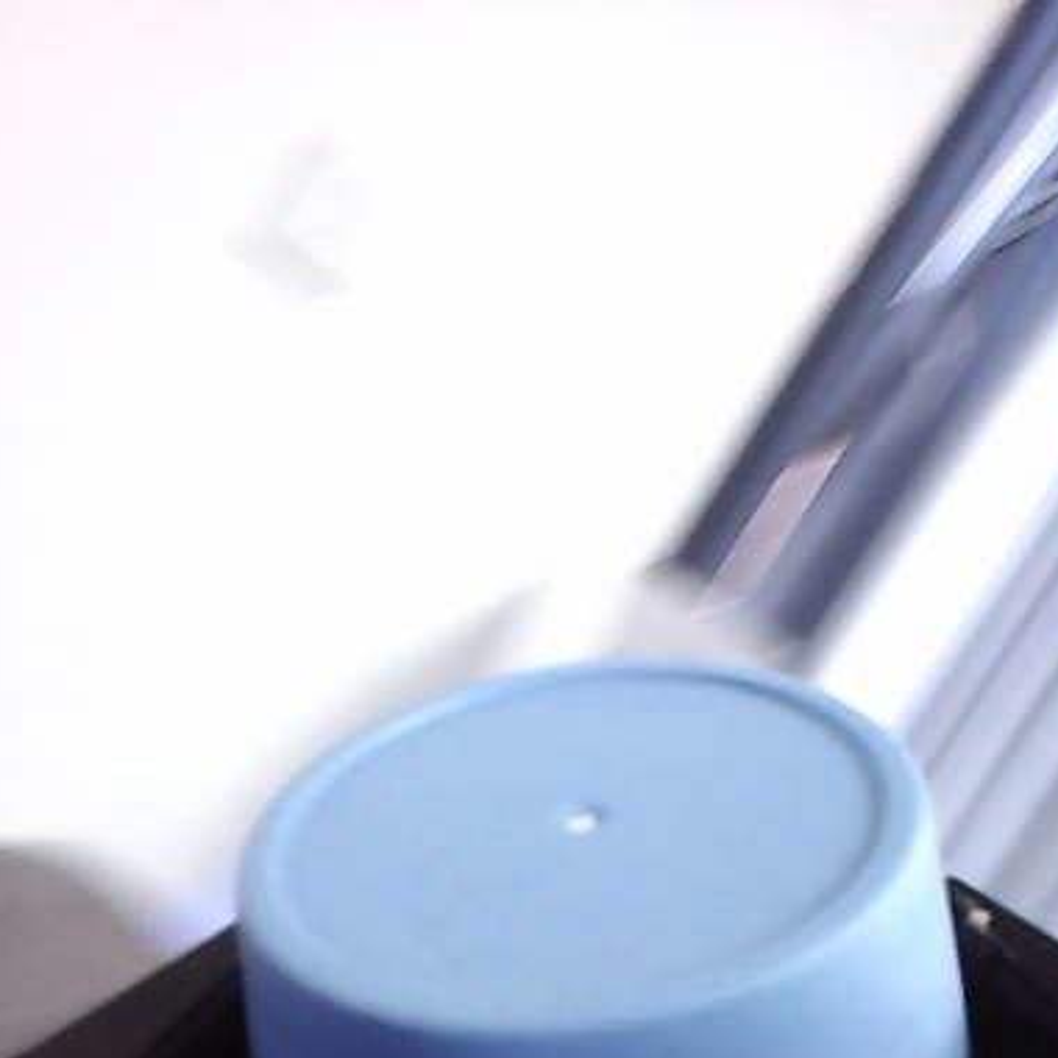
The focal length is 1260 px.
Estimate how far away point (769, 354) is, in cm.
124.3
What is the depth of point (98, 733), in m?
0.860
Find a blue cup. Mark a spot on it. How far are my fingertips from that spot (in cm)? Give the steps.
Where the fingertips would meet: at (621, 925), depth ~ 13.3 cm
Blue cup: at (588, 973), depth ~ 8.6 cm
Ahead = object depth - fingertip depth = 8.6 - 13.3 = -4.7 cm
Right of the fingertips ~ -0.2 cm
Down from the fingertips ~ -0.6 cm
Distance = sqrt(ahead**2 + right**2 + down**2) = sqrt((-4.7)**2 + (-0.2)**2 + (-0.6)**2) = 4.7 cm
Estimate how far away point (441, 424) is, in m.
0.950
